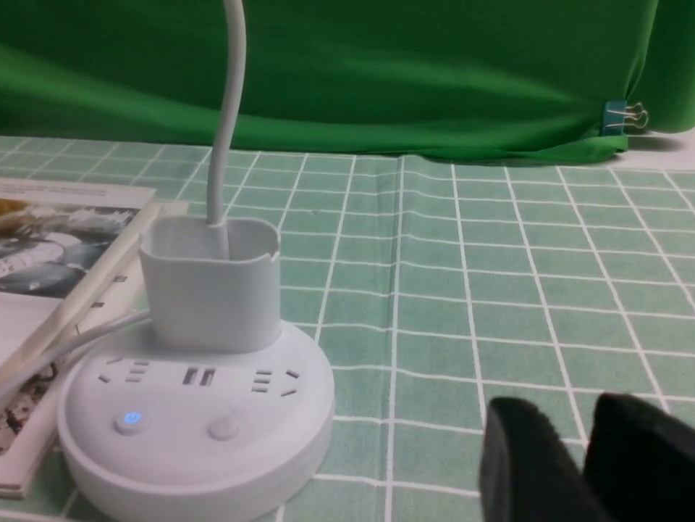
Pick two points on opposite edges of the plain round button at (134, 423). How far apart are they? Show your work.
Real size ≈ 1.6 cm
Opposite edges: (114, 423), (150, 423)
Apparent size = 150 − 114 = 36 px
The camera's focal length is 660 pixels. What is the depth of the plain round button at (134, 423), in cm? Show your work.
Depth = focal length × real size ÷ apparent size = 660 × 1.6 ÷ 36 = 29.3 cm
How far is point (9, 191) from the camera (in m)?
0.49
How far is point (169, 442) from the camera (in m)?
0.29
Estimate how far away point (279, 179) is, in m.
0.61
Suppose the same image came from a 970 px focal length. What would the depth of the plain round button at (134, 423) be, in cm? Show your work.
Depth = focal length × real size ÷ apparent size = 970 × 1.6 ÷ 36 = 43.1 cm
